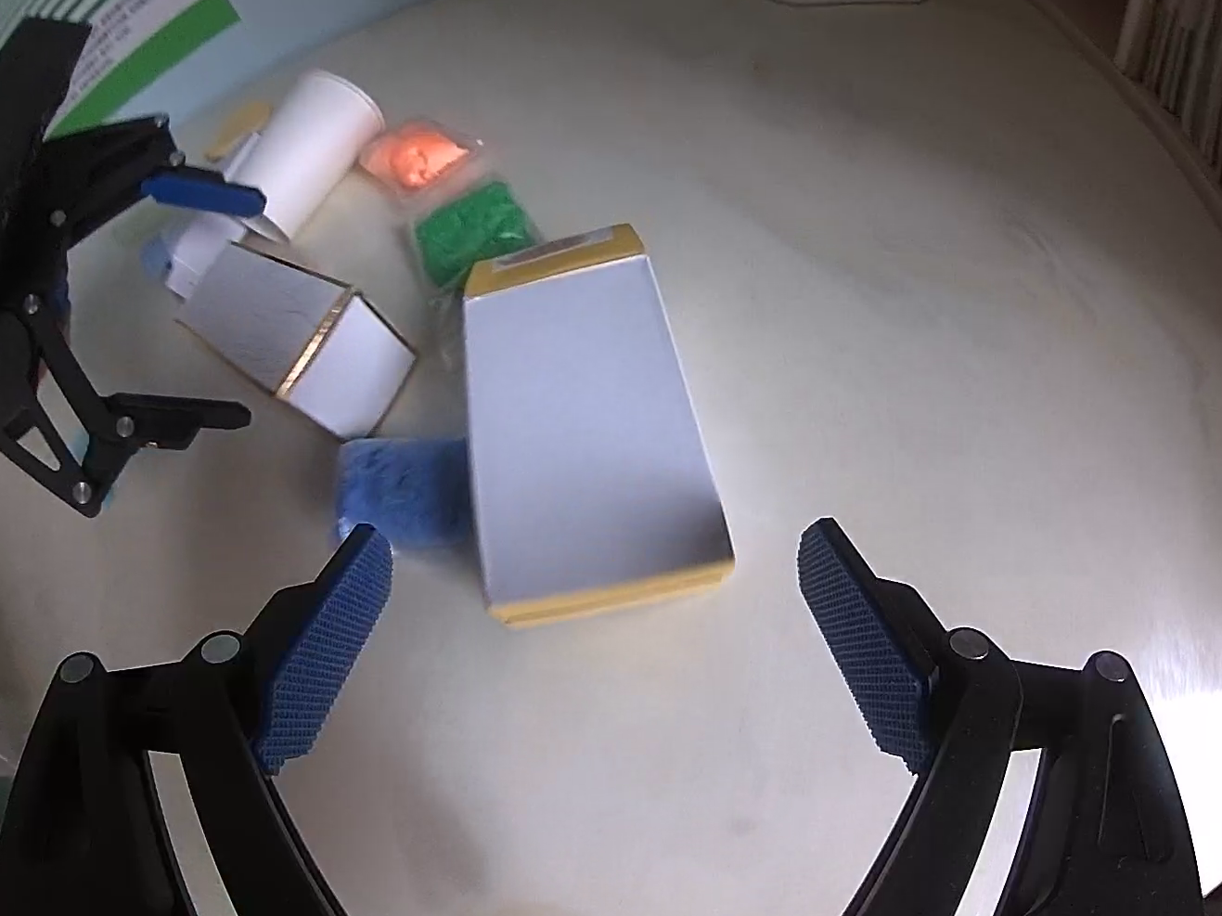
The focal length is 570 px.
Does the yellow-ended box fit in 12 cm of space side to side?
Yes.
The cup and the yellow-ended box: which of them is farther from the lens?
My answer is the cup.
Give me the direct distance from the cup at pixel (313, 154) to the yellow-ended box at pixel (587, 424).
Roughly 23 cm in a straight line.
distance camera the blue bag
That's 17 cm.
